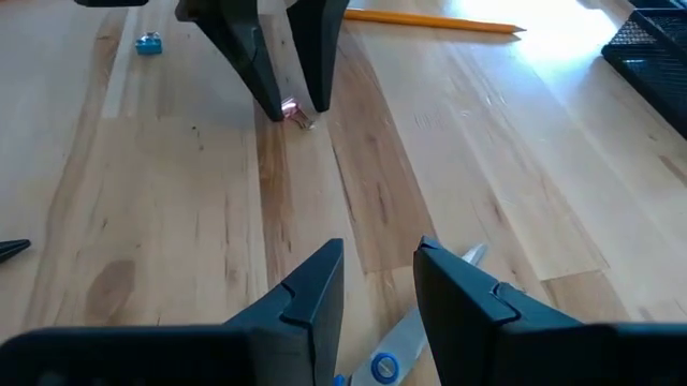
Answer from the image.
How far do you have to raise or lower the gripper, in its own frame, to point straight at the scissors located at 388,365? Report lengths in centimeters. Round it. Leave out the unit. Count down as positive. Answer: 6
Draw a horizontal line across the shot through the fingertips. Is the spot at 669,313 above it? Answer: Nope
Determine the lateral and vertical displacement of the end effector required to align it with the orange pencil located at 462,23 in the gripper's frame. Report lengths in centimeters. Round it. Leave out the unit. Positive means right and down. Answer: [9, -9]
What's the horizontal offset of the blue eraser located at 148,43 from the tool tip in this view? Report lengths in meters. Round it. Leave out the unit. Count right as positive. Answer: -0.15
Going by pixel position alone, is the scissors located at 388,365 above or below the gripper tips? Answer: Below
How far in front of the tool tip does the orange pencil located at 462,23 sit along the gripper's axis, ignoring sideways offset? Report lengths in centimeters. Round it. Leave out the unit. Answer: 25
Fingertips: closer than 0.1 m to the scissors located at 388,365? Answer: Yep
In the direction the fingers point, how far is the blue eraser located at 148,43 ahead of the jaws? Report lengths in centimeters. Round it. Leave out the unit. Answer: 16
